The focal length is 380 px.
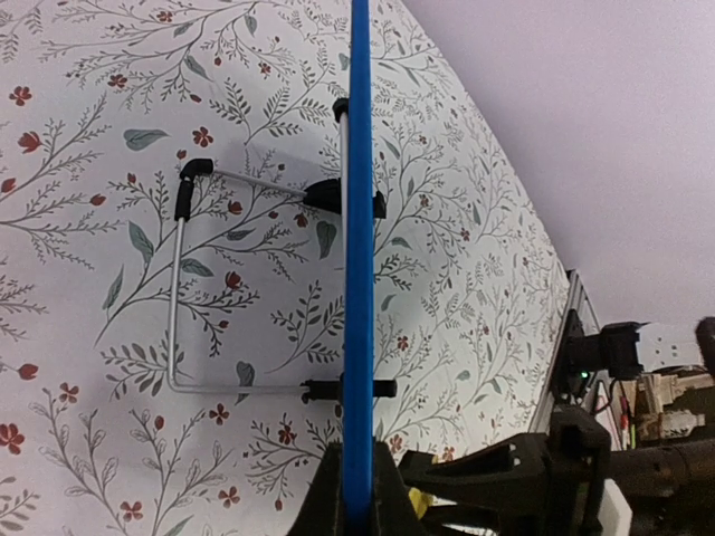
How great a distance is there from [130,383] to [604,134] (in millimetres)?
716

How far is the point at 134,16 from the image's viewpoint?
0.236 m

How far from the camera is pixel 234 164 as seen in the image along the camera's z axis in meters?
0.268

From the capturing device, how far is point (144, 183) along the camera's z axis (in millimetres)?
219

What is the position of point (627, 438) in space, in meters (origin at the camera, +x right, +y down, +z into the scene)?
(0.698, 0.448, 0.731)

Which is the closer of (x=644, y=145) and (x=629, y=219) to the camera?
(x=644, y=145)

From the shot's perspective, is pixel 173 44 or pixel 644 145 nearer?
pixel 173 44

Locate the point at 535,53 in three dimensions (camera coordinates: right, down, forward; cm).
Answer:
(30.3, -35.1, 52.1)

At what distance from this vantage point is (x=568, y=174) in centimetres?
60.8

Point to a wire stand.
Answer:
[174, 293]

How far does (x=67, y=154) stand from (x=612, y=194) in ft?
2.506

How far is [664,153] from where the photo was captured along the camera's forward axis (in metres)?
0.482

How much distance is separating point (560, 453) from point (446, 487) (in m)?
0.057

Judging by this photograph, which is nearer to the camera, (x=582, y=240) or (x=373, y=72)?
(x=373, y=72)

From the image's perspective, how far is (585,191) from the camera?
605 millimetres

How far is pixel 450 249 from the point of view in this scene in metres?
0.413

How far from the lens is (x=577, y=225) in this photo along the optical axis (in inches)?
25.63

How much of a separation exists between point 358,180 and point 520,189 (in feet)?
1.983
